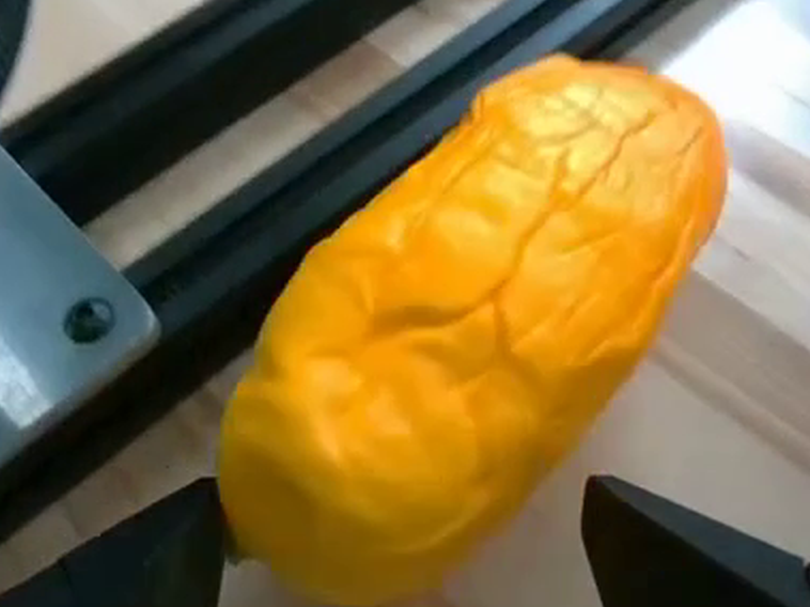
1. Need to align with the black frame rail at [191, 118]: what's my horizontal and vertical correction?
4.8 cm to the left; 5.8 cm up
